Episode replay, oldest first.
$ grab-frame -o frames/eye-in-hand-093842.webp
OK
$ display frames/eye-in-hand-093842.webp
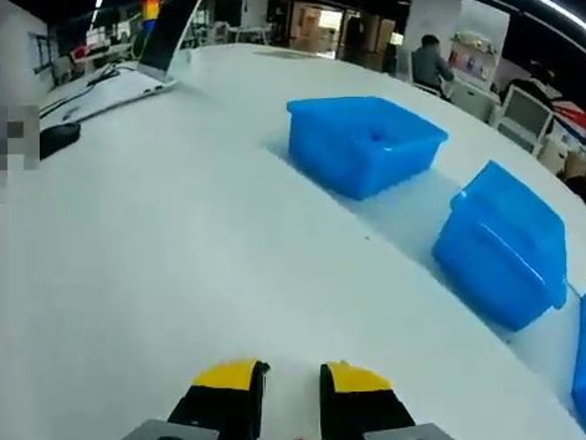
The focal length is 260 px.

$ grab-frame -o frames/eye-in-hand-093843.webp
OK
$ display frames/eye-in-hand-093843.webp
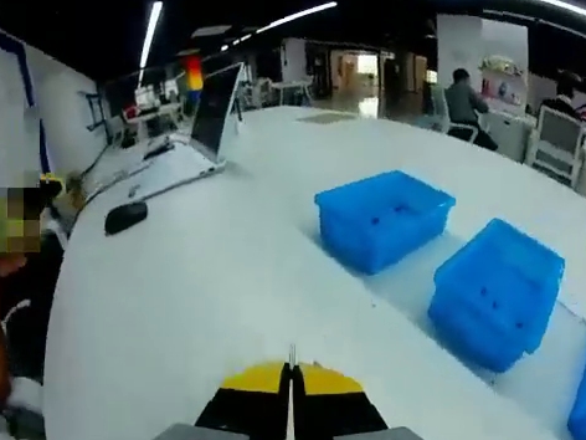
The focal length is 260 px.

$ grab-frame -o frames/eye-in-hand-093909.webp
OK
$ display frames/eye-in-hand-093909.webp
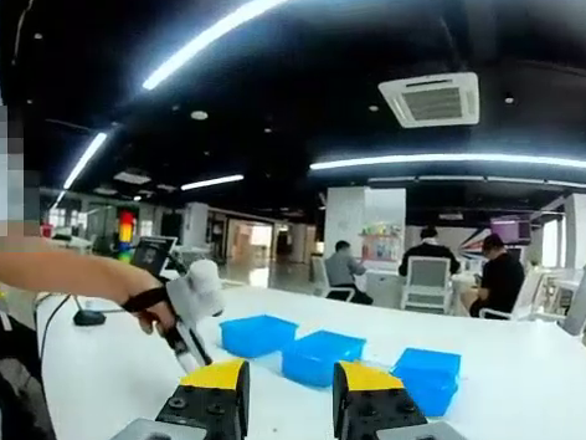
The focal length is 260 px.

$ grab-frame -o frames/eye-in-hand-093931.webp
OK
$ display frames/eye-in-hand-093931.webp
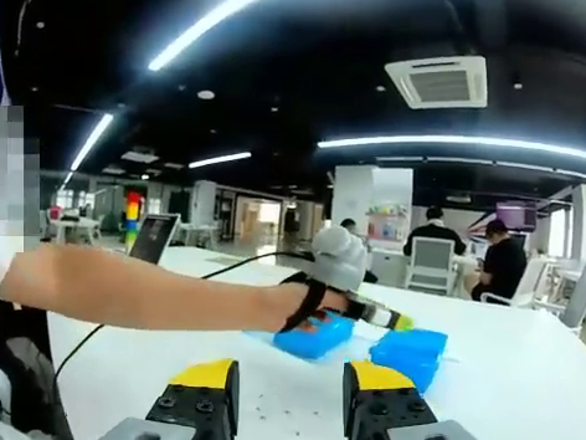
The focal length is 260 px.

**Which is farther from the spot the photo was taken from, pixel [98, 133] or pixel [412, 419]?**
pixel [98, 133]

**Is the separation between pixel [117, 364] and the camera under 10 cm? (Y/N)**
N

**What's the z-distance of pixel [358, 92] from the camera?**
around 281 cm

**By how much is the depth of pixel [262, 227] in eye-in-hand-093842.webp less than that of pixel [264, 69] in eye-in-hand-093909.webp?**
214 cm

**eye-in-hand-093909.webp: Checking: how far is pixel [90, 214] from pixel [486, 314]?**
around 677 cm

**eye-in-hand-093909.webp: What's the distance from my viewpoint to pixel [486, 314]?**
around 157 cm

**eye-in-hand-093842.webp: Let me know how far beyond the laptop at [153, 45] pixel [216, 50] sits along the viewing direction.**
around 52 cm

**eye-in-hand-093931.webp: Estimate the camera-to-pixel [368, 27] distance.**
around 173 cm

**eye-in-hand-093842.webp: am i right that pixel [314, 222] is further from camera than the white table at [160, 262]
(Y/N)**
Y

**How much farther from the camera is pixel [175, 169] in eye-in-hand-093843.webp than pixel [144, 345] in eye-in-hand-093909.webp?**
17 cm

